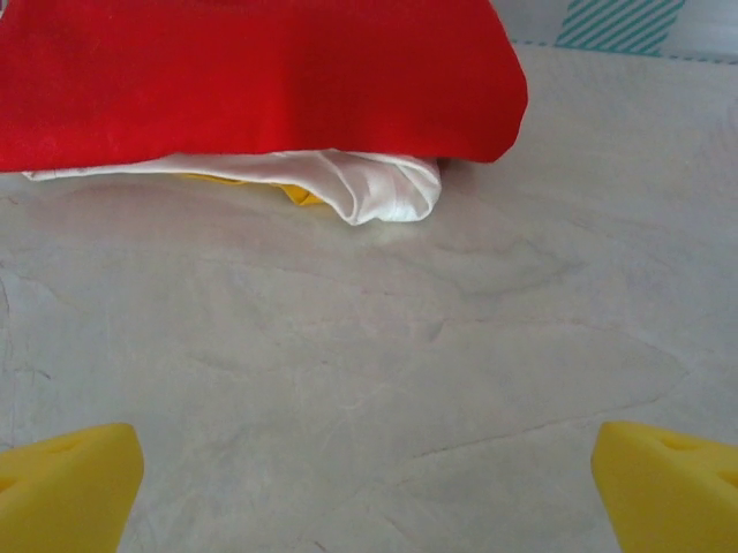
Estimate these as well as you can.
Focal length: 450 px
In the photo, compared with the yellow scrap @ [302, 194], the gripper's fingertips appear lower.
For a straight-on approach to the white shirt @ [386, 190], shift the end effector 11 mm to the right and 15 mm up.
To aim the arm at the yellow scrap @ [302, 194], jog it 30 mm to the left and 11 mm up.
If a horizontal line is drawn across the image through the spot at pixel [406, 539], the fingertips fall above it.
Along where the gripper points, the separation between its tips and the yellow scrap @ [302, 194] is 154 mm.
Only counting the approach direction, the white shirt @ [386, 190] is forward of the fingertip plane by 146 mm.
